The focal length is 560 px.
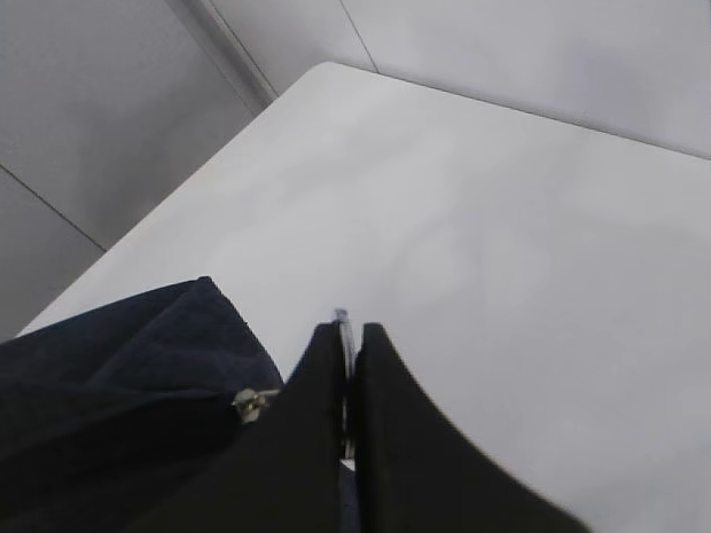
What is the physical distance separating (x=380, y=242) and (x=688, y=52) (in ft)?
0.83

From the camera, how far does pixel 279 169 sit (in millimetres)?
630

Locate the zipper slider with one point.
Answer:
(250, 404)

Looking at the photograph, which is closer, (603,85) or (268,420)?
(268,420)

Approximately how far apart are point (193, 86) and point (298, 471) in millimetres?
900

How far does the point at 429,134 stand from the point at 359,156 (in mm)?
77

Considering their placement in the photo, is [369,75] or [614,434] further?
[369,75]

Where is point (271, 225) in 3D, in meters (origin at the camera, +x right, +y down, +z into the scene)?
(-0.086, -0.042, 0.572)

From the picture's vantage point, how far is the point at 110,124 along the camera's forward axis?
828mm

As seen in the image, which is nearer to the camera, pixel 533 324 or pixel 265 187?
pixel 533 324

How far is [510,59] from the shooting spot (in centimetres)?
44.7

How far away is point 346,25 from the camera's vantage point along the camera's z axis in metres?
0.60

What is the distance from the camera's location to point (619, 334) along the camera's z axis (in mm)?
332

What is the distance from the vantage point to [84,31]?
0.76 meters

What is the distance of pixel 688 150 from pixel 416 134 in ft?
0.77

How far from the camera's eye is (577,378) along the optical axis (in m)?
0.33

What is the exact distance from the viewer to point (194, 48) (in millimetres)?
858

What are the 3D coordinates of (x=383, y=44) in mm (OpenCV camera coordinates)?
(29, -231, 576)
